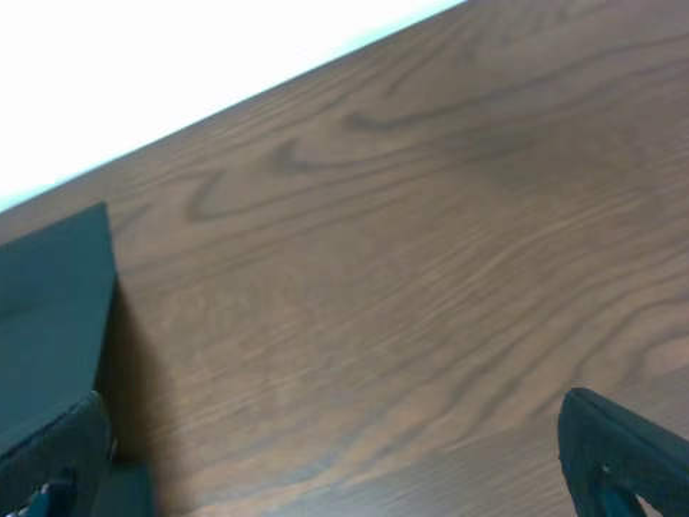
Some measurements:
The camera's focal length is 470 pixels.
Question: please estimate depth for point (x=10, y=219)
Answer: It's 46.1 centimetres away.

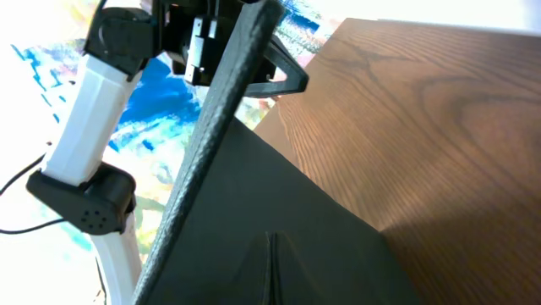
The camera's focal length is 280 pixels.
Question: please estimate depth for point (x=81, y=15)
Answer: It's 108.6 centimetres away.

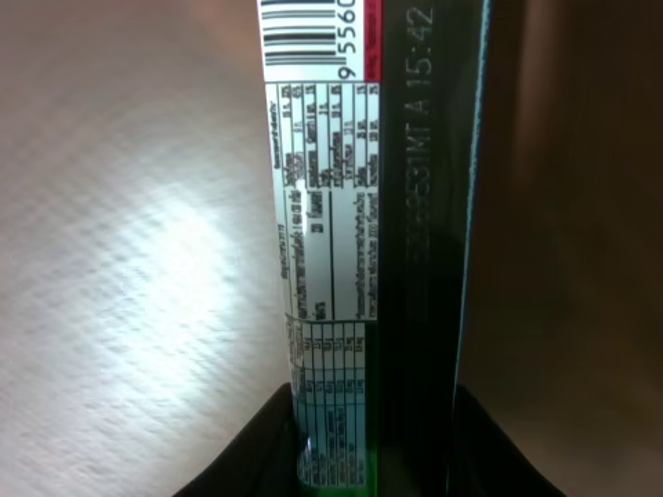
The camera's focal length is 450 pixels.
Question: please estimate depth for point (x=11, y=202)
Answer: It's 10.5 centimetres away.

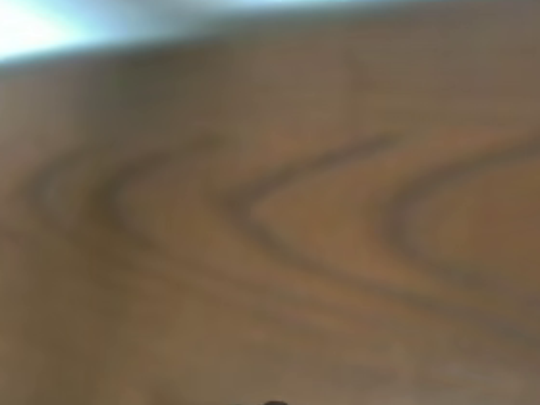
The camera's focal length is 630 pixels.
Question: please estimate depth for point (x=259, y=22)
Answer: It's 36.8 centimetres away.

